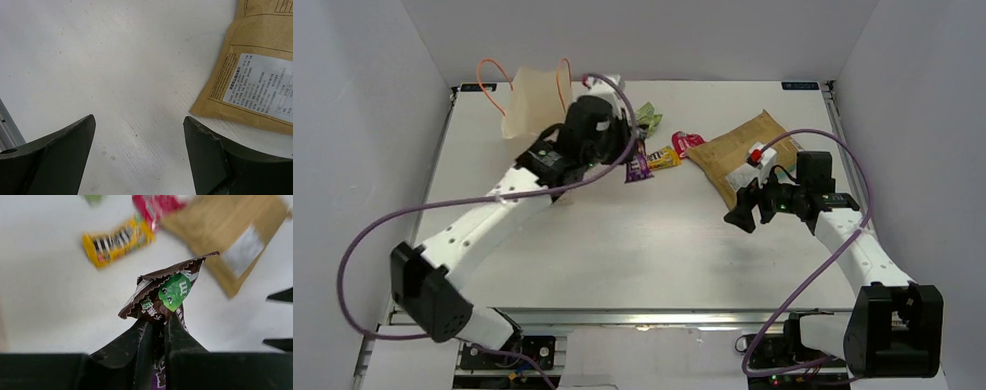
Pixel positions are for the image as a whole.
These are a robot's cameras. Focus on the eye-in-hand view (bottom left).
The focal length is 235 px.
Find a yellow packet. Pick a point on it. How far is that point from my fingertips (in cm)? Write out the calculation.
Where the fingertips would meet: at (161, 316), depth ~ 14.9 cm
Yellow packet: at (117, 243), depth ~ 39.7 cm
Forward = object depth - fingertip depth = 39.7 - 14.9 = 24.8 cm
Right of the fingertips ~ -8.3 cm
Down from the fingertips ~ -9.6 cm
Straight-line distance = sqrt(forward**2 + right**2 + down**2) = sqrt(24.8**2 + (-8.3)**2 + (-9.6)**2) = 27.9 cm
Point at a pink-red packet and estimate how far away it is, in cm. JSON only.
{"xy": [155, 203], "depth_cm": 44.5}
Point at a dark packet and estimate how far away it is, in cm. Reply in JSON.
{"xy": [164, 291], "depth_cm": 12.6}
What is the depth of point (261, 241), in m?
0.476
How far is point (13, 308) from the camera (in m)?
0.355
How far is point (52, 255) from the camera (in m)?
0.386
